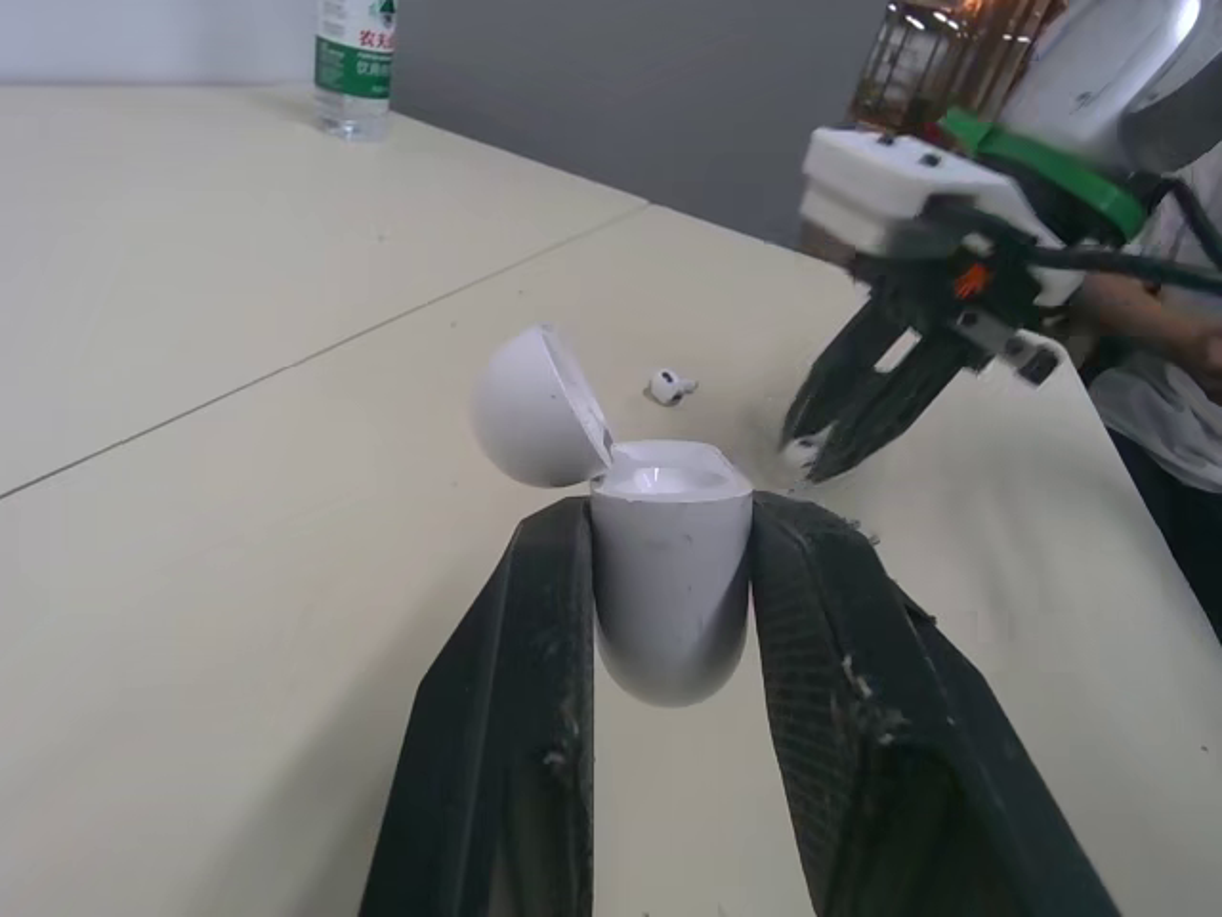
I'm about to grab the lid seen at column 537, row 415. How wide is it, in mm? roughly 16 mm
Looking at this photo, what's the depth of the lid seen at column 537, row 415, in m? roughly 0.091 m
